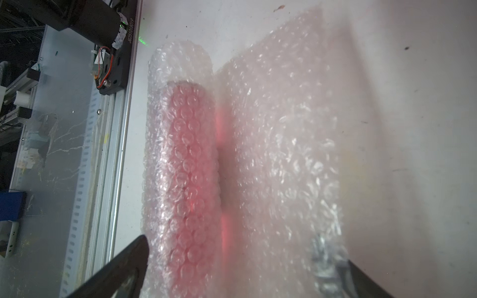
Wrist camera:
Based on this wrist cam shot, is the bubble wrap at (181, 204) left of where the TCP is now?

yes

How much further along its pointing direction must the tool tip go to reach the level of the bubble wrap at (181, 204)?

around 28 mm

